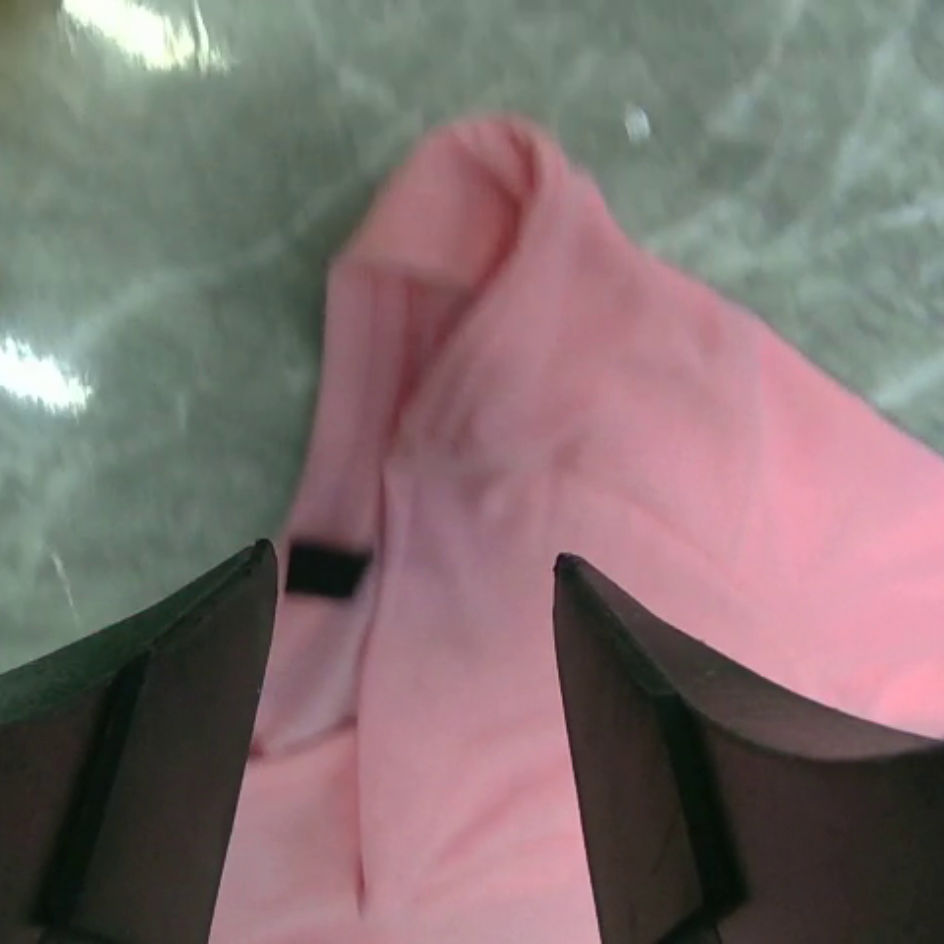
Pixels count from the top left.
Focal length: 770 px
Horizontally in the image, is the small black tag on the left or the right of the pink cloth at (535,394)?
left

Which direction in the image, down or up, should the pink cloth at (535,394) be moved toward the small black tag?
down

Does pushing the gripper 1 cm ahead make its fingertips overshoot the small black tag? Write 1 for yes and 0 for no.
0

